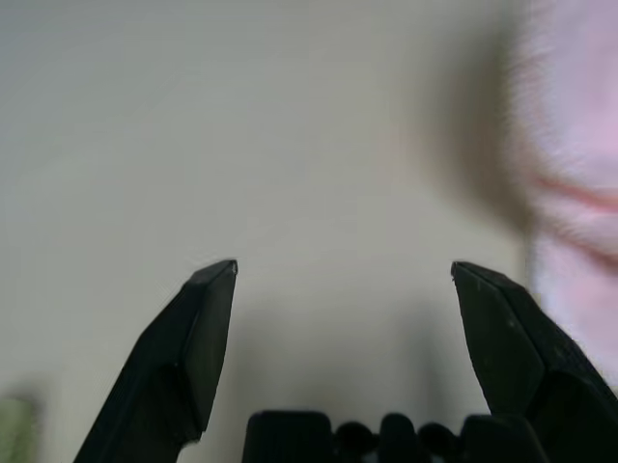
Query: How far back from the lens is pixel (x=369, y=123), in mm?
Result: Approx. 289 mm
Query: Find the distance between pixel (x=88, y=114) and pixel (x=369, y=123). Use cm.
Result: Approx. 25.9 cm
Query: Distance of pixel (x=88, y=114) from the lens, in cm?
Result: Approx. 35.1 cm
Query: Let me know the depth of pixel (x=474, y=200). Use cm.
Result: Approx. 22.7 cm
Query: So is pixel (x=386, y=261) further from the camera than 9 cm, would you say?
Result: Yes
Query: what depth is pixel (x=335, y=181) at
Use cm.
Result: Approx. 25.2 cm
